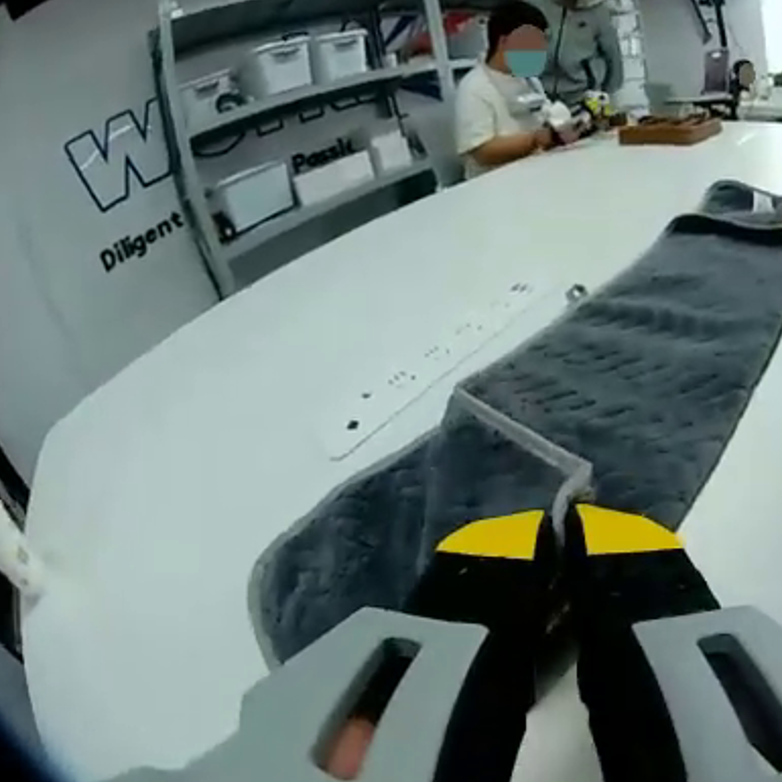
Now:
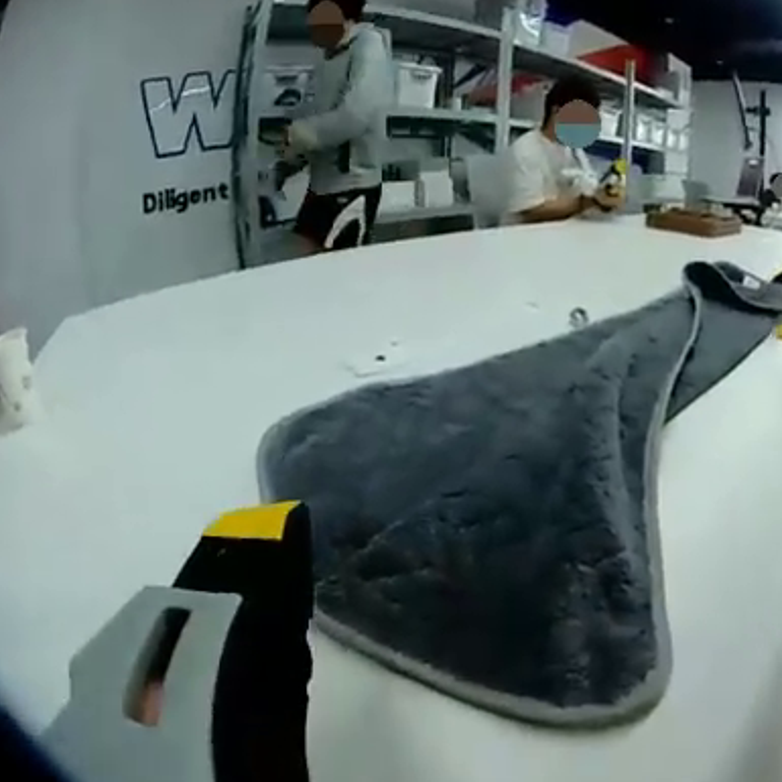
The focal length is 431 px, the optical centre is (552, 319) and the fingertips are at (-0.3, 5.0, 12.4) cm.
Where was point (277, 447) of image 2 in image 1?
[269, 601]
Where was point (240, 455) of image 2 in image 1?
[236, 613]
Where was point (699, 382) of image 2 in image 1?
[750, 375]
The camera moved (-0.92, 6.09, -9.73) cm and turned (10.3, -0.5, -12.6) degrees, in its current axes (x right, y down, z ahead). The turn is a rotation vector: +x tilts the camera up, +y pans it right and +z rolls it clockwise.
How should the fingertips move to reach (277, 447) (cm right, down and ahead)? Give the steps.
Same point in image 1: (269, 601)
Lens distortion: too large to triangulate
Depth ≈ 23.6 cm
Right of the camera ≈ -18.5 cm
Down from the camera ≈ 8.6 cm
Offset = (right, down, depth) - fingertips = (-18.5, 8.6, 23.6) - (-0.3, 5.0, 12.4) = (-18.2, 3.6, 11.2) cm
Between the fingers? no
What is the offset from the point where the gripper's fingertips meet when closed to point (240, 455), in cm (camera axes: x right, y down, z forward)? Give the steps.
Same point in image 1: (236, 613)
Lens distortion: too large to triangulate
Depth ≈ 22.8 cm
Right of the camera ≈ -21.5 cm
Down from the camera ≈ 9.4 cm
Offset = (right, down, depth) - fingertips = (-21.5, 9.4, 22.8) - (-0.3, 5.0, 12.4) = (-21.2, 4.4, 10.4) cm
Between the fingers? no
